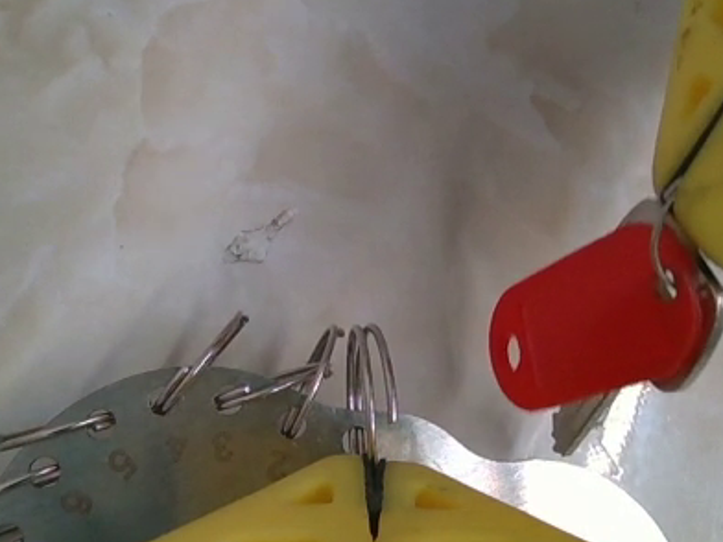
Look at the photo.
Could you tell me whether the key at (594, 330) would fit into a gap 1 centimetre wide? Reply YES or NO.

NO.

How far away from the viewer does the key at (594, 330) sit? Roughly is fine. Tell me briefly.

The distance from the camera to the key at (594, 330) is 4 inches.

